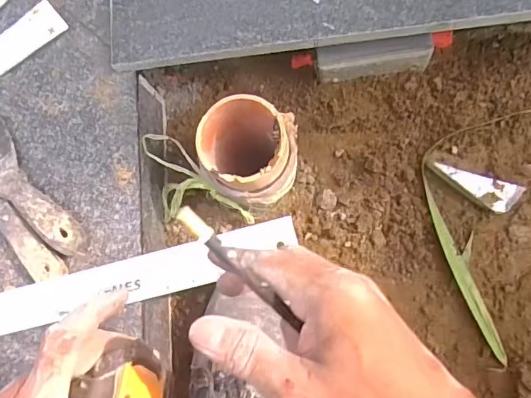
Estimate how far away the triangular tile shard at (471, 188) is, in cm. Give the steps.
Edges: (427, 163), (525, 191)
Physical size ≈ 10.7 cm
Apparent size = √((525 - 427)² + (191 - 163)²) = 102 px
Focal length ≈ 490 px
Depth = focal length × physical size / apparent size = 490 × 10.7 / 102 = 51.4 cm
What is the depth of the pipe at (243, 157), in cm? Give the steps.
Edges: (246, 93), (246, 204)
Physical size ≈ 11.3 cm
Apparent size = 204 - 93 = 111 px
Depth = focal length × physical size / apparent size = 490 × 11.3 / 111 = 49.9 cm
